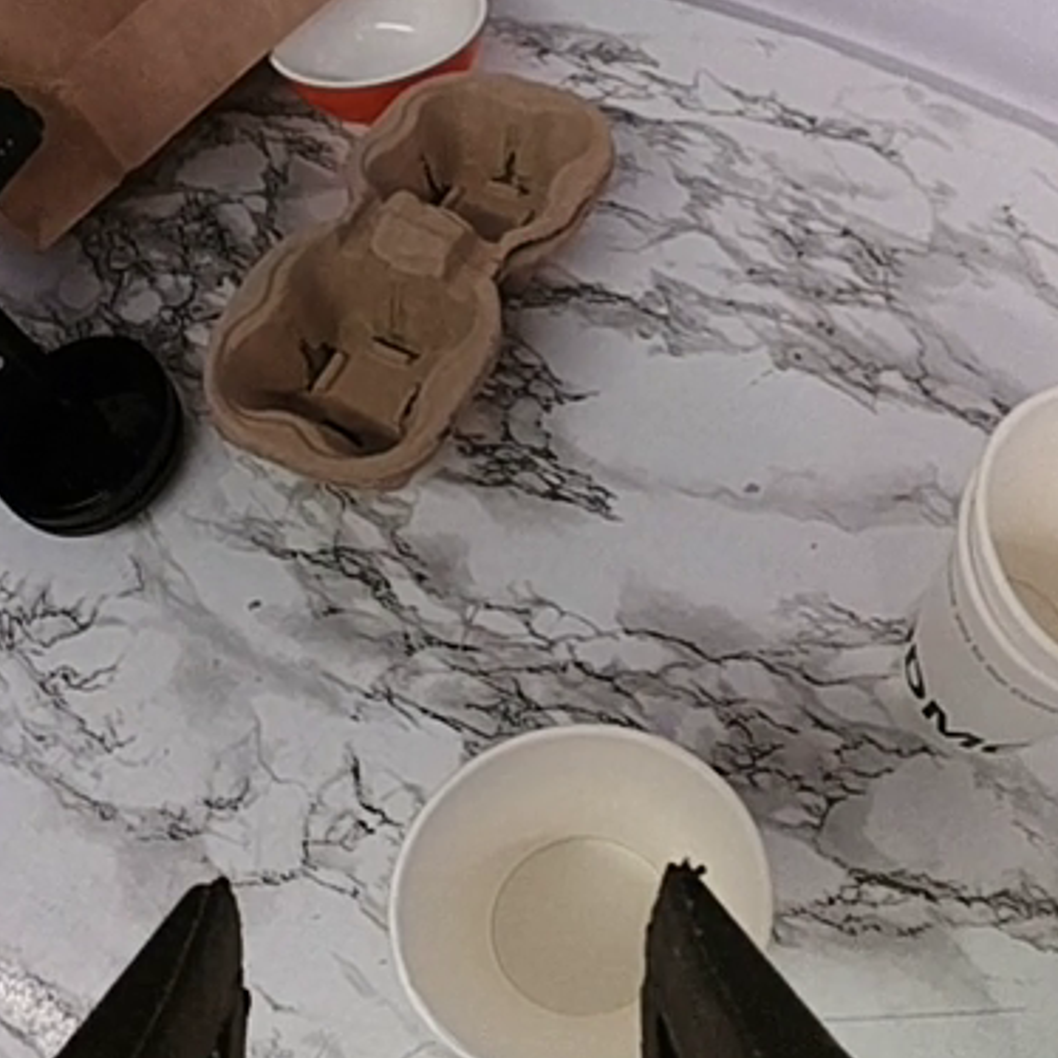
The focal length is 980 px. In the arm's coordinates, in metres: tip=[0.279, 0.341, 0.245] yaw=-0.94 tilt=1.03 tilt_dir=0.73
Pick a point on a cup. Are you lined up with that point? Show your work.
Cup: at (581, 937)
Where the gripper would land if it went straight down: (550, 971)
Gap right in the image: about 0.011 m
Gap up in the image: about 0.012 m
Image right, in the arm's axes = (cos(yaw), sin(yaw)) = (cos(-0.94), sin(-0.94)) = (0.590, -0.808)
Image up, in the arm's axes = (-sin(yaw), cos(yaw)) = (0.808, 0.590)
Move = gap right * image right + gap up * image up = 0.011 * (0.590, -0.808) + 0.012 * (0.808, 0.590) = (0.016, -0.002) m
Goal = tip + move = (0.279, 0.341) + (0.016, -0.002) = (0.295, 0.339) m
Distance to move = sqrt(0.016^2 + (-0.002)^2) = 0.016 m
Lined up (within 0.02 m)? 0.016 < 0.02, so yes
